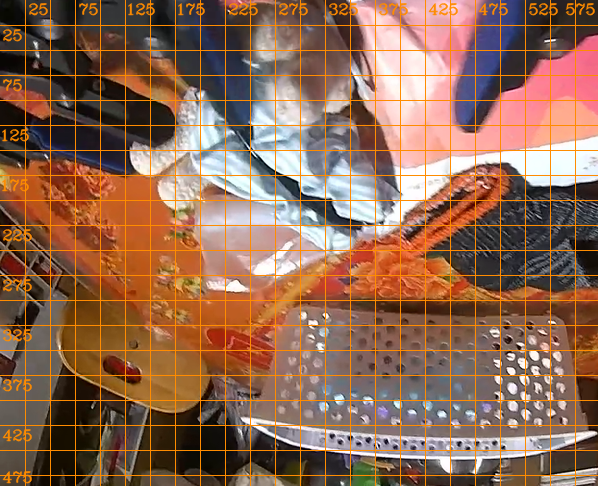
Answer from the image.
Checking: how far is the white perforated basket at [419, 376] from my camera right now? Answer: In camera coordinates, the white perforated basket at [419, 376] has a depth of 0.286 m.
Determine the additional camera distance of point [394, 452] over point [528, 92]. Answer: Measured from the camera, point [394, 452] sits behind point [528, 92] by 0.298 m.
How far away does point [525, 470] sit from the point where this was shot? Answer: Seen from the camera, point [525, 470] lies at a depth of 0.795 m.
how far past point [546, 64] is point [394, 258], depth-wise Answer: The camera's distance to point [394, 258] is greater than its distance to point [546, 64] by 0.171 m.
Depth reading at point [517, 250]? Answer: Point [517, 250] is at a depth of 0.184 m.
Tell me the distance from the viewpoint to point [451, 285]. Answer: Seen from the camera, point [451, 285] lies at a depth of 0.301 m.
